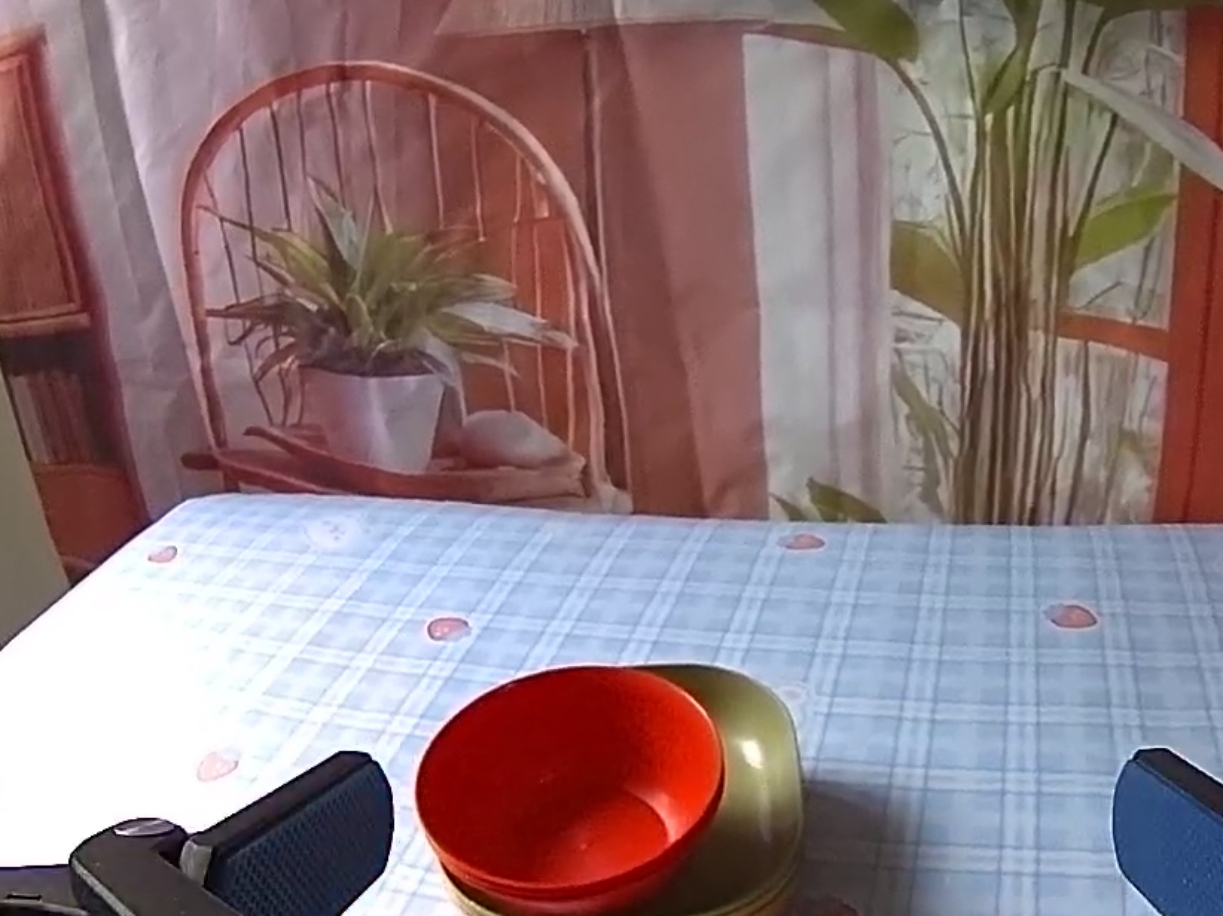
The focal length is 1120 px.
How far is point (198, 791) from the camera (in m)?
0.515
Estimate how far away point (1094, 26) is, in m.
0.638
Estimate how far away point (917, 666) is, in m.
0.589
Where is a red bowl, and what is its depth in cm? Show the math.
Location: (569, 790)
Endpoints: (415, 792), (720, 792)
Size in the image = 720 − 415 = 305 px
Actual size ≈ 12.0 cm
Distance = focal length × actual size / size in the image = 1120 × 12.0 / 305 = 44.1 cm
